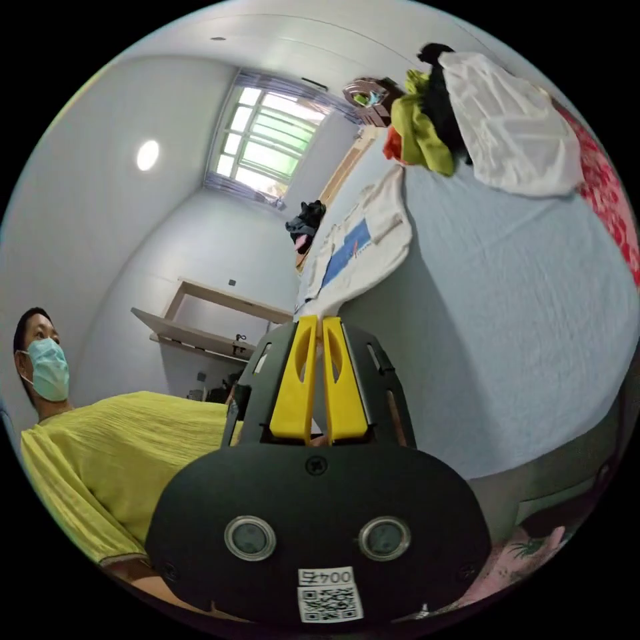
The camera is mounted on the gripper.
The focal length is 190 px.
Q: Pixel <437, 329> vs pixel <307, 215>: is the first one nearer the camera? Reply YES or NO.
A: YES
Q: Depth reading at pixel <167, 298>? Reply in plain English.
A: Somewhere near 2197 mm.
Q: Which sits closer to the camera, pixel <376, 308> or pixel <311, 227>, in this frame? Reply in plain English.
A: Pixel <376, 308> is closer.
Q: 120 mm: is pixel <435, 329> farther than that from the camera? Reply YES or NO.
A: YES
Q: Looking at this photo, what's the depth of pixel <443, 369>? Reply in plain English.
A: The camera is 242 mm from pixel <443, 369>.
